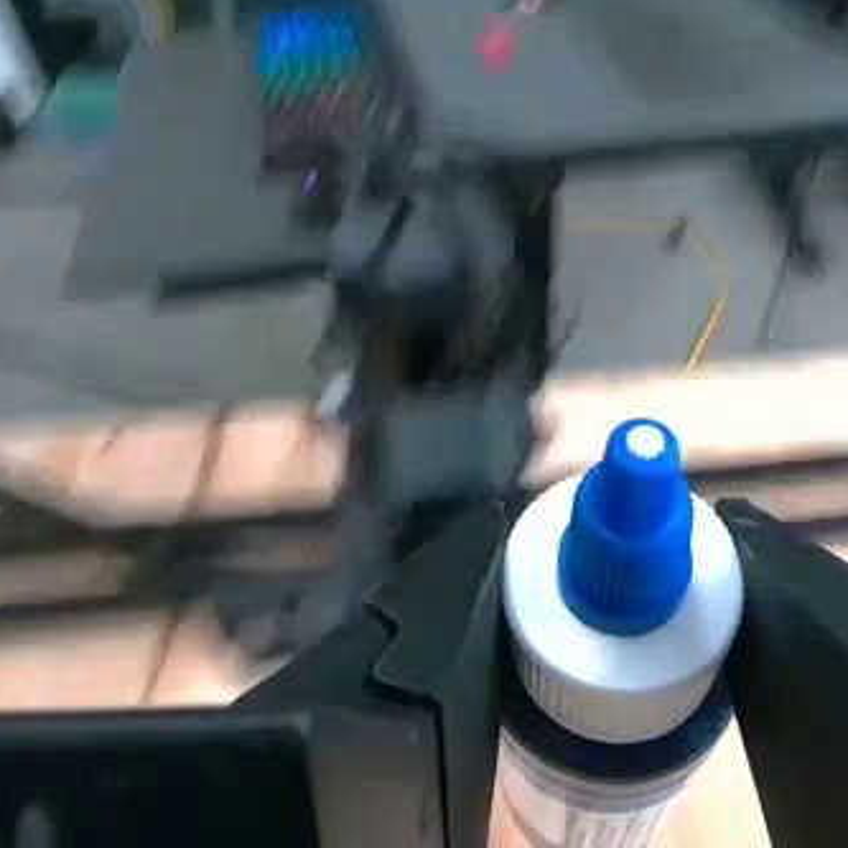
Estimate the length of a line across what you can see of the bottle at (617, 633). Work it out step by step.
Physical span ≈ 2.3 cm
Edges: (512, 630), (731, 637)
Span in pixels = √((731 − 512)² + (637 − 630)²) = 219 px
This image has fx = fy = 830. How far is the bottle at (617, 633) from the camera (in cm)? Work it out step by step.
Depth = focal length × physical span ÷ span in pixels = 830 × 2.3 ÷ 219 = 8.7 cm
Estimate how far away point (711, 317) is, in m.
2.054
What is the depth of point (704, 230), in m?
2.382
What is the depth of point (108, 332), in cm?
203.5
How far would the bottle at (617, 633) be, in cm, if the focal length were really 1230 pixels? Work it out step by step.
Depth = focal length × physical span ÷ span in pixels = 1230 × 2.3 ÷ 219 = 12.9 cm
